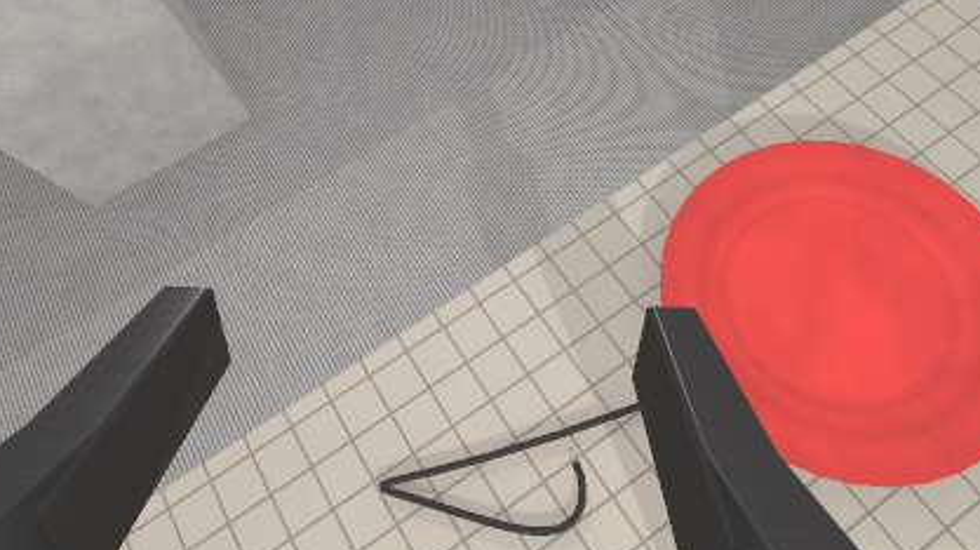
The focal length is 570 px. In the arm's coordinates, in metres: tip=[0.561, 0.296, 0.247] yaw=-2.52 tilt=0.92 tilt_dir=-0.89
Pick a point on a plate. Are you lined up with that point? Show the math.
Plate: at (858, 311)
Going straight down, the gripper lands at: (506, 438)
Error right in the picture ≈ 0.237 m
Error up in the picture ≈ 0.090 m
Picture right, in the arm's axes = (cos(yaw), sin(yaw)) = (cos(-2.52), sin(-2.52)) = (-0.813, -0.582)
Picture up, in the arm's axes = (-sin(yaw), cos(yaw)) = (0.582, -0.813)
Move = error right × picture right + error up × picture up = 0.237 × (-0.813, -0.582) + 0.090 × (0.582, -0.813) = (-0.140, -0.211) m
New position = tip + move = (0.561, 0.296) + (-0.140, -0.211) = (0.421, 0.085) m
Length of the move = √((-0.140)² + (-0.211)²) = 0.253 m
Lined up (within 0.02 m)? 0.253 ≥ 0.02, so no
